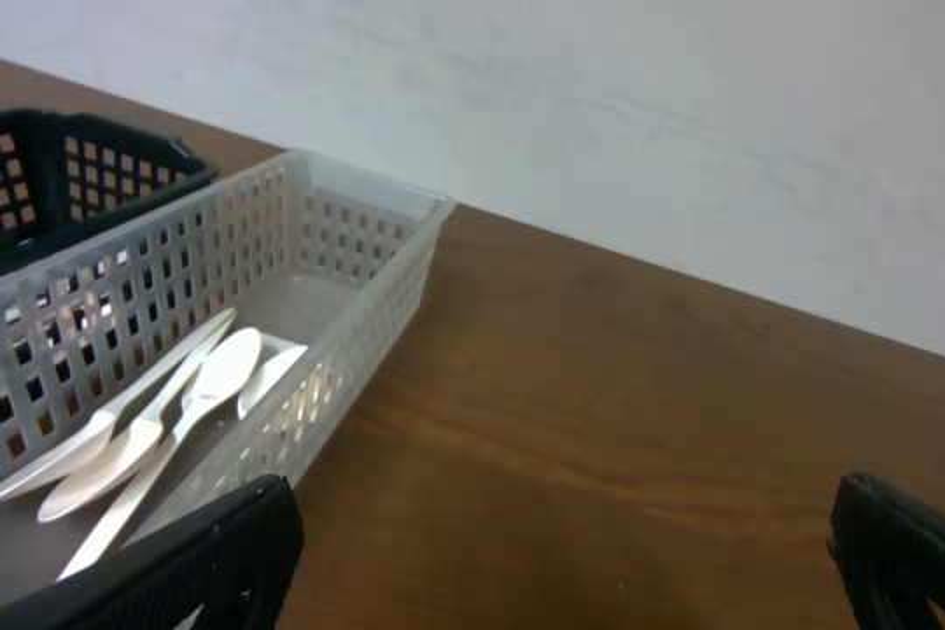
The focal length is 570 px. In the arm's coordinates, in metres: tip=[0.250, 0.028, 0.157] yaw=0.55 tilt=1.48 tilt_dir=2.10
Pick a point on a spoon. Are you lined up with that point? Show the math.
Spoon: pixel (231, 361)
Spot straight below the gripper: below the picture
Gap right in the picture ≈ -0.150 m
Gap up in the picture ≈ 0.192 m
Picture right, in the arm's axes = (cos(yaw), sin(yaw)) = (cos(0.55), sin(0.55)) = (0.853, 0.523)
Picture up, in the arm's axes = (-sin(yaw), cos(yaw)) = (-0.523, 0.853)
Move = gap right × picture right + gap up × picture up = -0.150 × (0.853, 0.523) + 0.192 × (-0.523, 0.853) = (-0.228, 0.085) m
Goal = tip + move = (0.250, 0.028) + (-0.228, 0.085) = (0.022, 0.113) m
Length of the move = √((-0.228)² + 0.085²) = 0.243 m
Lined up (within 0.02 m)? 0.243 ≥ 0.02, so no
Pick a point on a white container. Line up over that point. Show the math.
White container: pixel (298, 244)
Spot straight below the gripper: below the picture
Gap right in the picture ≈ -0.163 m
Gap up in the picture ≈ 0.319 m
Picture right, in the arm's axes = (cos(yaw), sin(yaw)) = (cos(0.55), sin(0.55)) = (0.853, 0.523)
Picture up, in the arm's axes = (-sin(yaw), cos(yaw)) = (-0.523, 0.853)
Move = gap right × picture right + gap up × picture up = -0.163 × (0.853, 0.523) + 0.319 × (-0.523, 0.853) = (-0.306, 0.187) m
Goal = tip + move = (0.250, 0.028) + (-0.306, 0.187) = (-0.056, 0.215) m
Length of the move = √((-0.306)² + 0.187²) = 0.359 m
Lined up to begin with (within 0.02 m)? 0.359 ≥ 0.02, so no
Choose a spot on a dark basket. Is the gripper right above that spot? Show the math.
Dark basket: pixel (91, 172)
Spot straight below the gripper: below the picture
Gap right in the picture ≈ -0.293 m
Gap up in the picture ≈ 0.303 m
Picture right, in the arm's axes = (cos(yaw), sin(yaw)) = (cos(0.55), sin(0.55)) = (0.853, 0.523)
Picture up, in the arm's axes = (-sin(yaw), cos(yaw)) = (-0.523, 0.853)
Move = gap right × picture right + gap up × picture up = -0.293 × (0.853, 0.523) + 0.303 × (-0.523, 0.853) = (-0.408, 0.105) m
Goal = tip + move = (0.250, 0.028) + (-0.408, 0.105) = (-0.158, 0.133) m
Length of the move = √((-0.408)² + 0.105²) = 0.421 m
Lined up (within 0.02 m)? 0.421 ≥ 0.02, so no
